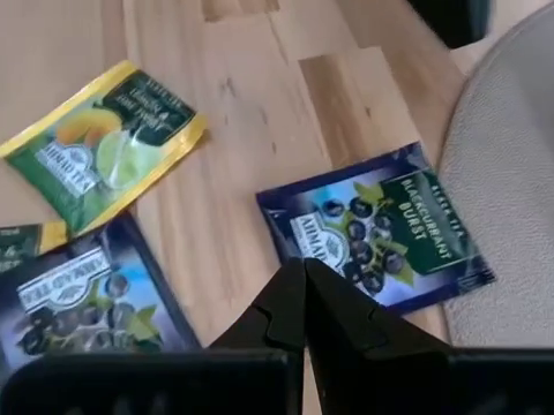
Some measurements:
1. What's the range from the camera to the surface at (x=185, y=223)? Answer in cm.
15.8 cm, roughly.
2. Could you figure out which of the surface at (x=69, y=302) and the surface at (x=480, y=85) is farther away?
My answer is the surface at (x=480, y=85).
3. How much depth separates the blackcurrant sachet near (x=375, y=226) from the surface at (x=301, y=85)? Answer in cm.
3.6 cm farther.
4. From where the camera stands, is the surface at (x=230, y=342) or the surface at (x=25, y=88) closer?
It looks like the surface at (x=230, y=342) is nearer.
